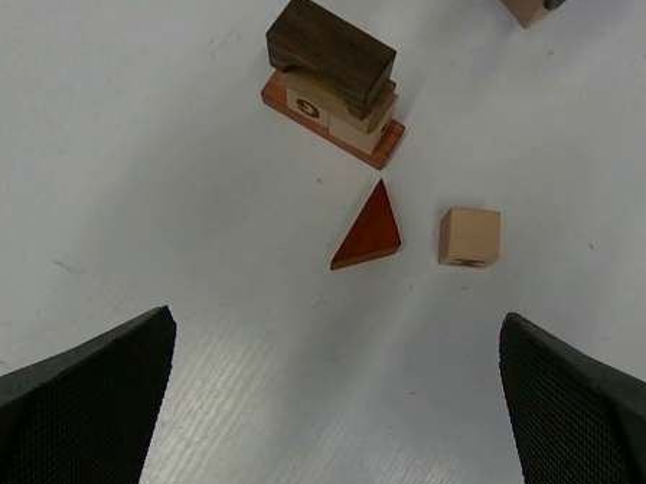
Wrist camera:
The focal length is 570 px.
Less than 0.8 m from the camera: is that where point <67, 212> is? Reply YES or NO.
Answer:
YES
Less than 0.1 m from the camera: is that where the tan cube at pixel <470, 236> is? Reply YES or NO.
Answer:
NO
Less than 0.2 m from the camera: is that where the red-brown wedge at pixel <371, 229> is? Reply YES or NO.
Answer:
NO
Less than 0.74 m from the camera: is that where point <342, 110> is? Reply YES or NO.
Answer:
YES
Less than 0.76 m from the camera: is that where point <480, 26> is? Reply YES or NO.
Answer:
YES
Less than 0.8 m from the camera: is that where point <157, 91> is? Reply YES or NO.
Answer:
YES
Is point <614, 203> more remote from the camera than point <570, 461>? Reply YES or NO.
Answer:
YES
